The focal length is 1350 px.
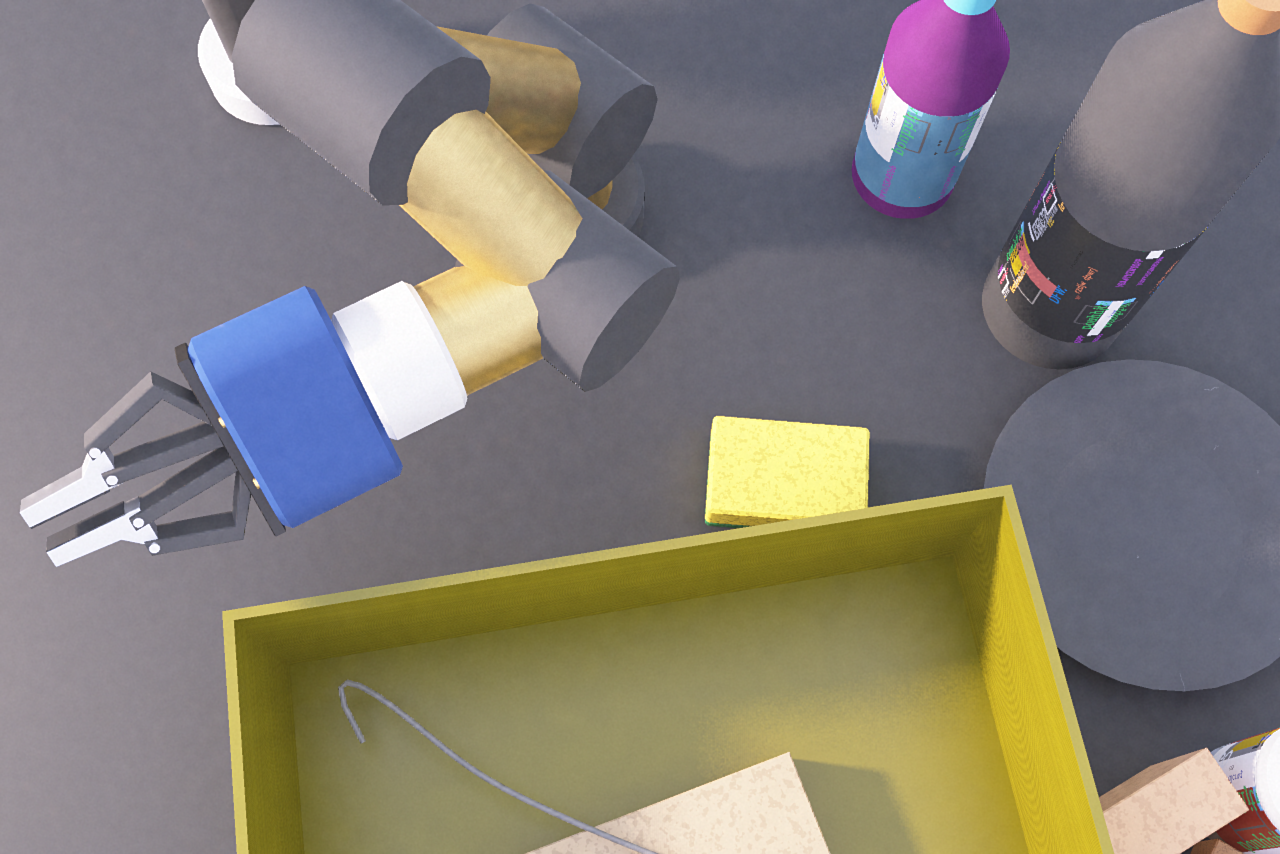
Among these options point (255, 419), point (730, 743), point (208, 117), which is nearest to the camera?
point (255, 419)

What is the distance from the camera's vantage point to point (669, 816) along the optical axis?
71.6 cm

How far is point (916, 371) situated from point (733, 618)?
0.645 feet

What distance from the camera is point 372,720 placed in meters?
0.76

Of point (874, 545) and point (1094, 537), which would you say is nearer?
point (874, 545)

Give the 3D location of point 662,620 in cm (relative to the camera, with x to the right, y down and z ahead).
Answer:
(1.3, 11.2, 77.9)

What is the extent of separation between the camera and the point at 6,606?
782 millimetres

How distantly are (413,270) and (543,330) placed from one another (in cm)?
25.5

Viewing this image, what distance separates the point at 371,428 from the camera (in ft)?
2.05

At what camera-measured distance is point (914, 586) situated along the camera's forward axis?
2.583 feet

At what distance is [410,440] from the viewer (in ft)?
2.69

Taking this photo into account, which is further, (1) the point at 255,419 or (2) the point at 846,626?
(2) the point at 846,626

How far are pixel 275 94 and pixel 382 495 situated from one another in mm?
300

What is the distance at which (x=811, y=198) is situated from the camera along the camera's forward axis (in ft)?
2.89

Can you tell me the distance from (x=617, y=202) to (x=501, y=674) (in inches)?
11.71

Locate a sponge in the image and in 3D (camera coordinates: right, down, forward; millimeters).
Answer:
(783, 471), at (84, 26, 784)

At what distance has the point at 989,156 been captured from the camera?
89.4 centimetres

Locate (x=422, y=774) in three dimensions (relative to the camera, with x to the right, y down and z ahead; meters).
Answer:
(-0.121, 0.193, 0.747)
